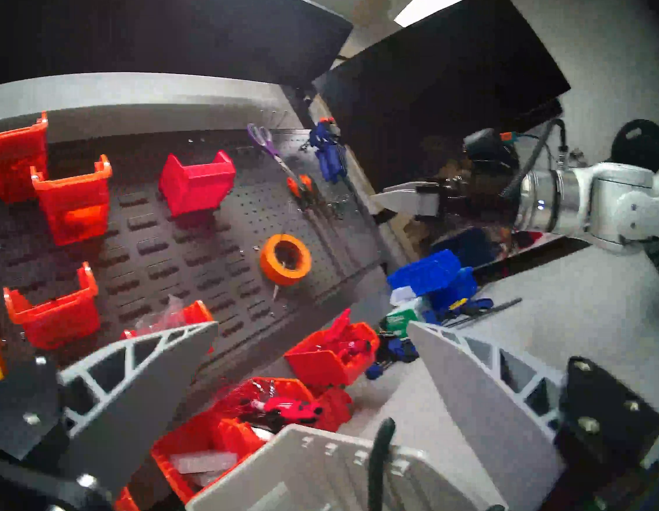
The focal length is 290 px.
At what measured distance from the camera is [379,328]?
0.77 m

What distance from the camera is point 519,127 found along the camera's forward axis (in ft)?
2.25

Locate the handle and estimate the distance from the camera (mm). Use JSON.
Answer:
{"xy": [377, 469], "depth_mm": 204}

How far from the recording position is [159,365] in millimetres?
74

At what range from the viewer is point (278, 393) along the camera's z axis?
42.4 centimetres

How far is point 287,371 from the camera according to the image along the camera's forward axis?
1.811ft

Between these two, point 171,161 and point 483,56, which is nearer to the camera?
point 171,161

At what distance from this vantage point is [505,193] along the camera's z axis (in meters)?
0.28

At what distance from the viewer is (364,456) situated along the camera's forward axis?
0.745ft

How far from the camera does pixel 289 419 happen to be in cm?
35.1

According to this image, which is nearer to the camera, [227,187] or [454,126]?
[227,187]

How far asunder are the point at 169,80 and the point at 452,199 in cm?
93.5

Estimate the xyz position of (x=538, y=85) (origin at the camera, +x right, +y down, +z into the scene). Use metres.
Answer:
(0.539, -0.431, 0.629)

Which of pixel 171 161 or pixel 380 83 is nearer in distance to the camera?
pixel 171 161

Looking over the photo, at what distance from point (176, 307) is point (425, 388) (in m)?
0.44

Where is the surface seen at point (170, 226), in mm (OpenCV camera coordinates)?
(-316, -57, 533)

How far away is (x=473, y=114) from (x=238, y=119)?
723 millimetres

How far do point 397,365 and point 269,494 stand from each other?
434mm
